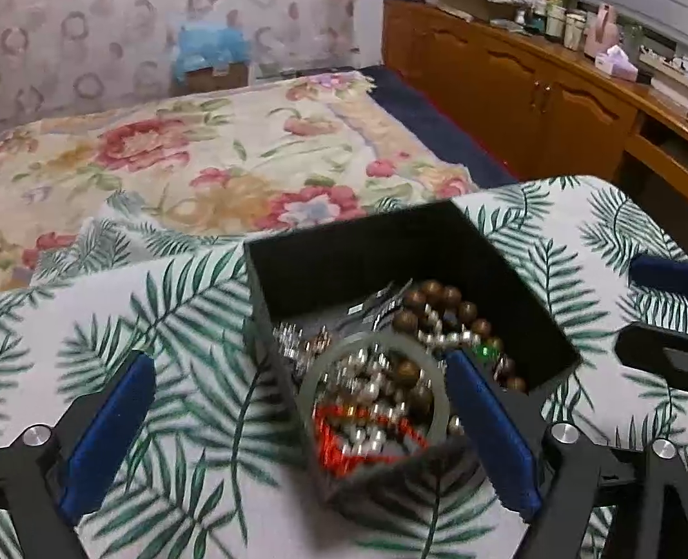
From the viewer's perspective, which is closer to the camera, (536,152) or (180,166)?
(180,166)

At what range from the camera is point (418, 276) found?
9.85 inches

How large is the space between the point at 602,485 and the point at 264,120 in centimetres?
111.2

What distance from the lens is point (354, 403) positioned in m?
0.184

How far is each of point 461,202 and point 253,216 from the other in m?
0.480

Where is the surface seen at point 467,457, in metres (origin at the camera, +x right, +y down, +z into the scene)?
(0.064, 0.091, 0.182)

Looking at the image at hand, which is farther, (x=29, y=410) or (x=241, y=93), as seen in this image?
(x=241, y=93)

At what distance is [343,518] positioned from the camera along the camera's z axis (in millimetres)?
158

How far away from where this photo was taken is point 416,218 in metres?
0.224

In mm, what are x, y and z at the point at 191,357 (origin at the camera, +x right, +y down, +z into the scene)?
(-84, 45, 208)

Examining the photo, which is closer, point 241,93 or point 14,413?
point 14,413

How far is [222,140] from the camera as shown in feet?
3.081

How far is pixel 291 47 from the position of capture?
1.765 metres

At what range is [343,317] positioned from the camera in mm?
233

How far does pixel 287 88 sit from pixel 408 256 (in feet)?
3.722

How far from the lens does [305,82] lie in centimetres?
121.1

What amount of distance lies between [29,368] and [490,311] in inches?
10.95

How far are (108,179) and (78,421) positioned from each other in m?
0.917

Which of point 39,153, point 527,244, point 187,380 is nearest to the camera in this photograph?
point 187,380

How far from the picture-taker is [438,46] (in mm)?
1602

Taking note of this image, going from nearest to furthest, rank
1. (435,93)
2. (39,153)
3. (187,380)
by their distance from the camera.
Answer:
(187,380) → (39,153) → (435,93)

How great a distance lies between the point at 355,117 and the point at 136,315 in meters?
0.994

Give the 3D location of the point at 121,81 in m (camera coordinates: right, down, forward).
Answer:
(-1.054, -0.940, 1.509)
